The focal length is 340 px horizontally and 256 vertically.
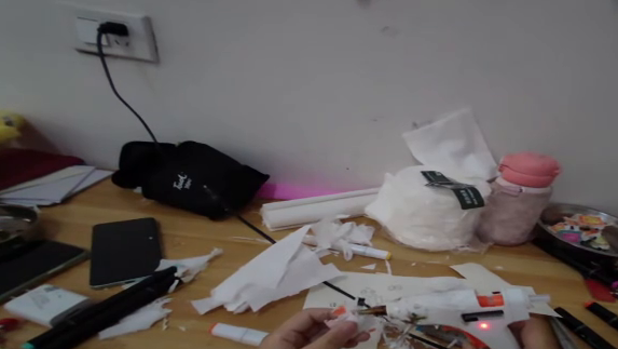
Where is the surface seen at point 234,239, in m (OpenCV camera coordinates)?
(-0.108, 0.128, 0.527)

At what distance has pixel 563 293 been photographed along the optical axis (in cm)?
37.4

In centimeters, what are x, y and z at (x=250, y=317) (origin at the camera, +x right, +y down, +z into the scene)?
(-6.3, 20.1, 35.6)

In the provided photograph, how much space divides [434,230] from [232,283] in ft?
0.857

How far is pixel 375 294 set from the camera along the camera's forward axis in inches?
14.95

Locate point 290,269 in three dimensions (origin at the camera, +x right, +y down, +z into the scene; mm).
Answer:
(-22, 146, 393)

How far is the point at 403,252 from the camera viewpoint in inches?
18.36

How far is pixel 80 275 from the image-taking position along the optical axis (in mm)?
428

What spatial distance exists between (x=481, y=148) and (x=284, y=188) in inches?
13.82

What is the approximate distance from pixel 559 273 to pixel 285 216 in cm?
42.7

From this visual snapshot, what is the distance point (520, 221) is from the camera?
0.450 m

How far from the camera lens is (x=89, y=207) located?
0.590m

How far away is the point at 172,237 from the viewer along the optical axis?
506mm

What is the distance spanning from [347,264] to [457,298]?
0.251m

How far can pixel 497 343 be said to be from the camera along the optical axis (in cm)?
19.7

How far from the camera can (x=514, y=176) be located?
0.442 metres

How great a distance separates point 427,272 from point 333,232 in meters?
0.154
